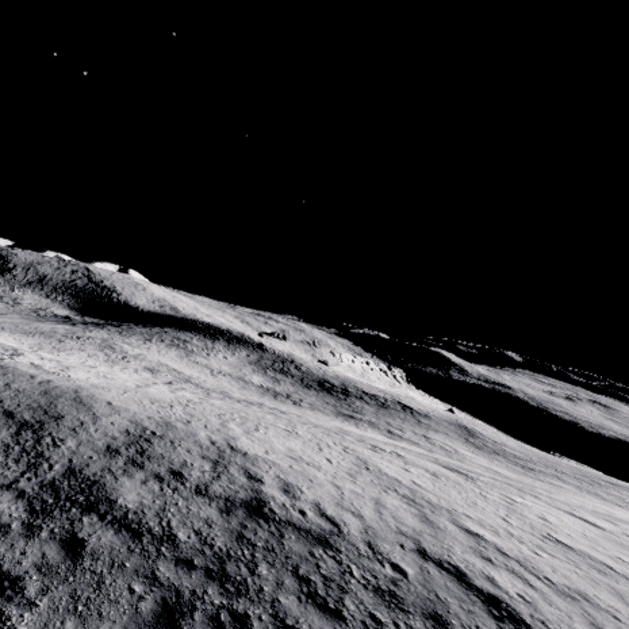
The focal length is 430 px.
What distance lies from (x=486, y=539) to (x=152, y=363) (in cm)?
3920

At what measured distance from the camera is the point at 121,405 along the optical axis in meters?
15.3

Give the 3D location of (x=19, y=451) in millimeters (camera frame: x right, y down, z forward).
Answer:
(-6825, 3184, 10511)

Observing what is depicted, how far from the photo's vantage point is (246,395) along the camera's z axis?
45705 millimetres

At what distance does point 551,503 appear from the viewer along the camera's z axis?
20.7 meters

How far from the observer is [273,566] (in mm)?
8876

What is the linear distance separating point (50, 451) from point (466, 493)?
14.7 m

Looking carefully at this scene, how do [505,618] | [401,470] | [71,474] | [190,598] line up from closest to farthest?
[190,598] < [505,618] < [71,474] < [401,470]

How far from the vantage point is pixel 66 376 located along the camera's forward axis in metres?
17.4

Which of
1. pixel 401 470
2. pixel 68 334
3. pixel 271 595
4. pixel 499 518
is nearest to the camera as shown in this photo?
pixel 271 595

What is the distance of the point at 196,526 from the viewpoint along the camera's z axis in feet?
31.1

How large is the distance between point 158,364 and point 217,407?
90.3 feet

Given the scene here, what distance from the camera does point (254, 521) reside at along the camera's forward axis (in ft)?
33.6

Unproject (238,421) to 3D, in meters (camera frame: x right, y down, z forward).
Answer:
(-3.23, 4.65, 19.10)

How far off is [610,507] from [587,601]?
3557cm

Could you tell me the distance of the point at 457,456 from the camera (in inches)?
1767

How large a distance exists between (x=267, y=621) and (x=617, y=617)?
29.4ft

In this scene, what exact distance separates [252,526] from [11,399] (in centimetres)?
841

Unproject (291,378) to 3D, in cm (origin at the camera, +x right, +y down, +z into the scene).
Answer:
(-353, 1031, 7020)

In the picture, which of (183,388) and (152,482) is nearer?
(152,482)

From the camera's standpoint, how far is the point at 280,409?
40613 millimetres

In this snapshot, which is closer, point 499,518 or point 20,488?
point 20,488

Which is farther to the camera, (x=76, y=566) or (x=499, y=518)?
(x=499, y=518)
